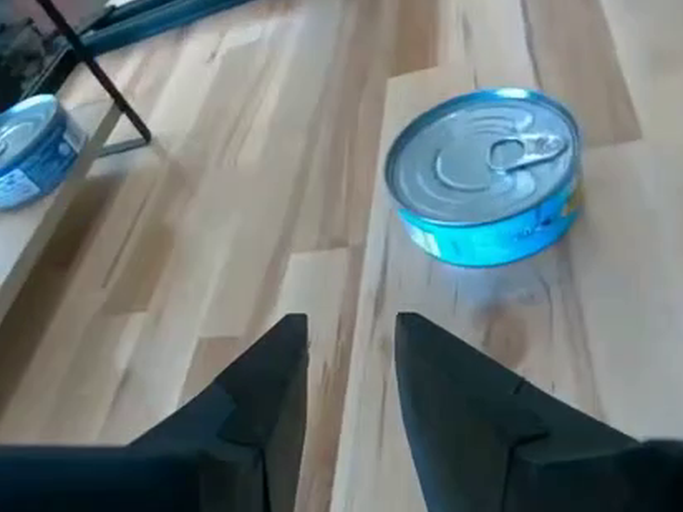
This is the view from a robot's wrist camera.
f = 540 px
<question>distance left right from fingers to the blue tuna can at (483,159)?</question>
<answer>right: 6.6 cm</answer>
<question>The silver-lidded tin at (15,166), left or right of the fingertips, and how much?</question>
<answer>left: 19.9 cm</answer>
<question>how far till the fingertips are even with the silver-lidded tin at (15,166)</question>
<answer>24.3 cm</answer>
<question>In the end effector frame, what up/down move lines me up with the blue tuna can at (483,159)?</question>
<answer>up: 1.1 cm</answer>
